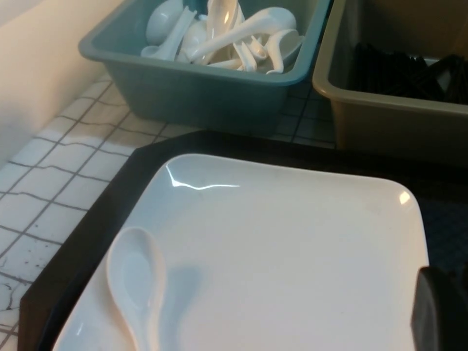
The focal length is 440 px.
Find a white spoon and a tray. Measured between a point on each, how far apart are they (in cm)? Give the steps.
White spoon: pixel (135, 261), depth: about 34.7 cm
Tray: pixel (270, 232), depth: about 38.1 cm
Offset across the image: about 10.5 cm
Depth offset = 38.1 - 34.7 = 3.4 cm
Total distance = sqrt(offset across the image^2 + depth offset^2) = sqrt(10.5^2 + 3.4^2) = 11.0 cm
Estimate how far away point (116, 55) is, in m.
0.423
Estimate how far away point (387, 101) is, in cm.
38.3
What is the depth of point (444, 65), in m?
0.594
